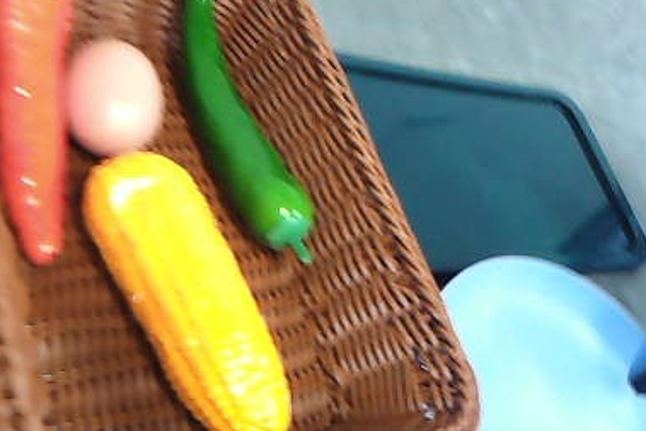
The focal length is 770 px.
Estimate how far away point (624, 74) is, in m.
0.73
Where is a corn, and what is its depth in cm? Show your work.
Position in the image: (150, 218)
Edges: (146, 331), (242, 280)
Apparent size = √((242 - 146)² + (331 - 280)²) = 109 px
Real size ≈ 4.3 cm
Distance from the camera = focal length × real size / apparent size = 770 × 4.3 / 109 = 30.4 cm
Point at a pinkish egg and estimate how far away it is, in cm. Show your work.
Position in the image: (111, 82)
Edges: (67, 105), (160, 86)
Apparent size = √((160 - 67)² + (105 - 86)²) = 95 px
Real size ≈ 4.2 cm
Distance from the camera = focal length × real size / apparent size = 770 × 4.2 / 95 = 34.0 cm
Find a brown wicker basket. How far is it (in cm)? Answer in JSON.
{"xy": [77, 406], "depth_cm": 30.1}
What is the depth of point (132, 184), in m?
0.31
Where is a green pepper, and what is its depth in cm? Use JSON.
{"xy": [266, 196], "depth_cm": 36.1}
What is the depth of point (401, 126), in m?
0.51
